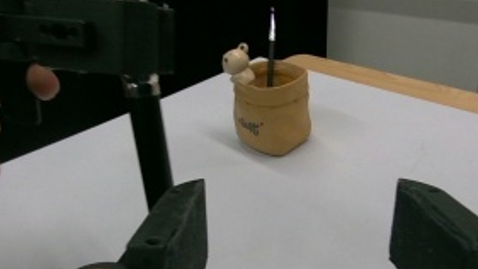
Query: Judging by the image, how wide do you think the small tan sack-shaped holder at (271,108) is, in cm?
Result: Approx. 7.7 centimeters
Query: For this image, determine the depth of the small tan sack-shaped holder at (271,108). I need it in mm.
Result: Approx. 355 millimeters
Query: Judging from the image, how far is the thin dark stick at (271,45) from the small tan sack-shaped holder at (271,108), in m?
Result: Approx. 0.084 meters
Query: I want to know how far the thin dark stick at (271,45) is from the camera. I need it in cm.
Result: Approx. 39.3 centimeters
